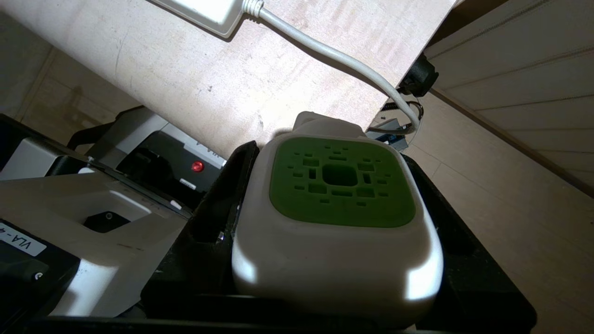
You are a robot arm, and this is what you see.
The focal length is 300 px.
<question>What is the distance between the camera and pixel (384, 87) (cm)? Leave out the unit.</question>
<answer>22</answer>
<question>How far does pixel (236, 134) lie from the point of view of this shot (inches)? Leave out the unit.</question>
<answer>9</answer>
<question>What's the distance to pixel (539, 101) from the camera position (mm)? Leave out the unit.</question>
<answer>663</answer>
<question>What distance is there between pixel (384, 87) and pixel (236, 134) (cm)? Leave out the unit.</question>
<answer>11</answer>
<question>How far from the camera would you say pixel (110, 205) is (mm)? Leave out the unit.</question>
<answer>415</answer>
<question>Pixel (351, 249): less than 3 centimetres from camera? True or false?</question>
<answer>false</answer>
